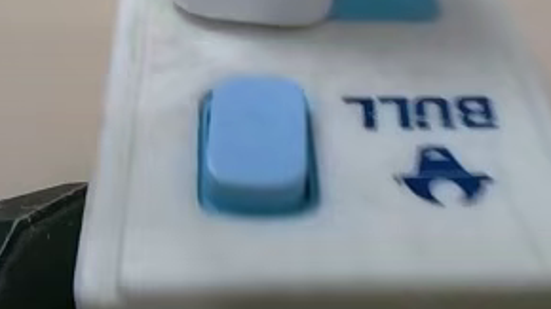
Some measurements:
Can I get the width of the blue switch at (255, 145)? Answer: 12 mm
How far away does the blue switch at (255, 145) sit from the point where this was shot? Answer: 78 mm
